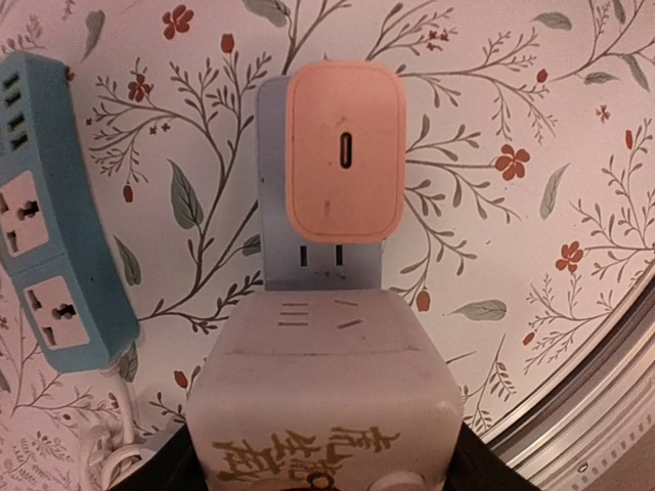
### To find the teal power strip in a copy of this photo rotated 180 degrees, should you look on the right or left?
Right.

### Suppose we store range-from-camera for the teal power strip and the pink plug at (x=344, y=164). Which gets the maximum of the two ranges, the teal power strip or the pink plug at (x=344, y=164)?
The teal power strip.

### Suppose a cable pulls the pink plug at (x=344, y=164) and the teal power strip toward the lens at the same speed. Does the pink plug at (x=344, y=164) arrive first?
Yes.

### Which way would a fan aimed from the pink plug at (x=344, y=164) at the teal power strip push the air, right or left as seen by the camera?
Left.

